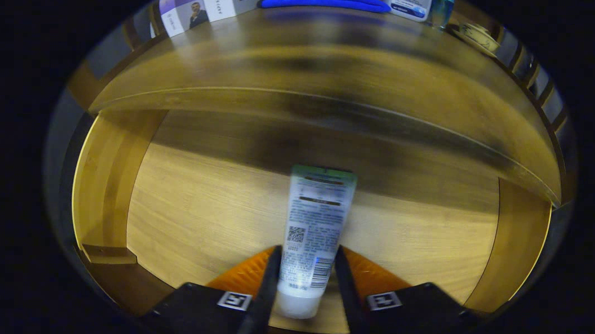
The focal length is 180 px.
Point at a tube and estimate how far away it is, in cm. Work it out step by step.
Pixel: (315, 231)
Edges: (283, 239), (338, 246)
Size in pixels = sqrt((338 - 283)**2 + (246 - 239)**2) = 55 px
Physical size ~ 3.7 cm
Distance = focal length * physical size / size in pixels = 180 * 3.7 / 55 = 12.1 cm
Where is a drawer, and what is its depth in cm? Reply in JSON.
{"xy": [186, 220], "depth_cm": 15.0}
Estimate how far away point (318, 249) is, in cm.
11.2
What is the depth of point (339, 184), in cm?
11.3
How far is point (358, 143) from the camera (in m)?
0.17
